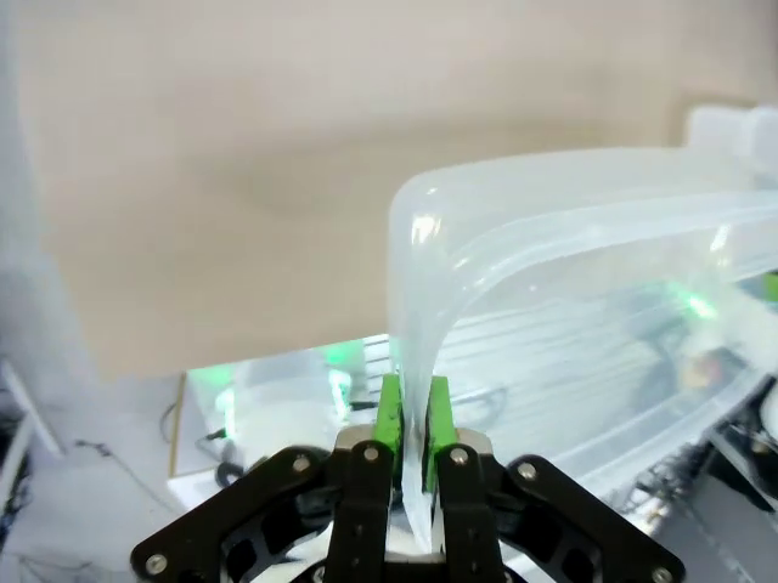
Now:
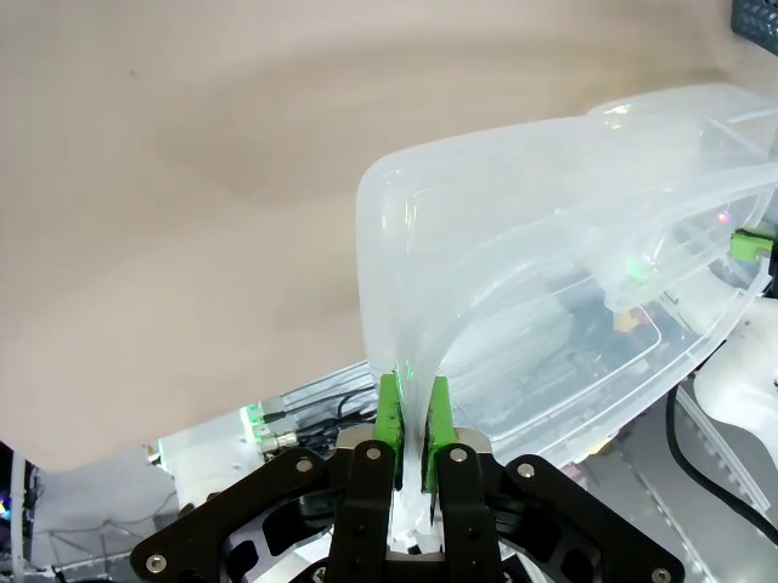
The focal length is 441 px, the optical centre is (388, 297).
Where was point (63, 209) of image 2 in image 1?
[311, 35]
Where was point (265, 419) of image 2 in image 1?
[350, 405]
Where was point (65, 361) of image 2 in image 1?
[218, 202]
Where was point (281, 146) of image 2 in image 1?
[494, 55]
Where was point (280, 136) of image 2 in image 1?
[496, 47]
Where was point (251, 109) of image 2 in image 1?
[482, 20]
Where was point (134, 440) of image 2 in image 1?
[236, 348]
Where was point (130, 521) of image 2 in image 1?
[111, 570]
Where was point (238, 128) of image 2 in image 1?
[470, 29]
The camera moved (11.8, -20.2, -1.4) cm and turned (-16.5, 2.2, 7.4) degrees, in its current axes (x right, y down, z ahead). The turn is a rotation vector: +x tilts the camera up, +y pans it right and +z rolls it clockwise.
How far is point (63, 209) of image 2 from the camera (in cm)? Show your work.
Same point in image 1: (311, 35)
Lens distortion: too large to triangulate
Estimated depth ≈ 23.2 cm
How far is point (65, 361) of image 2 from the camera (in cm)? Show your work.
Same point in image 1: (218, 202)
Lens distortion: too large to triangulate
Estimated depth ≈ 30.6 cm
